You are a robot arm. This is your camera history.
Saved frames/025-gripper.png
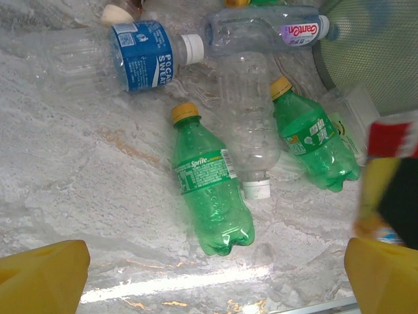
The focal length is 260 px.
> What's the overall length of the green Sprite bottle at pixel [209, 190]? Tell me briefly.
Around 0.155 m long.
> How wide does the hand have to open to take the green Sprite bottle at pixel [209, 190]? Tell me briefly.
Somewhere near 0.058 m.
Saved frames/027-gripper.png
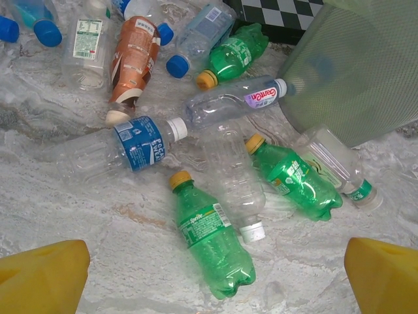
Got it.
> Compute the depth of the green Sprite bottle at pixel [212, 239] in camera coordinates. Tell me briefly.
Depth: 0.294 m.
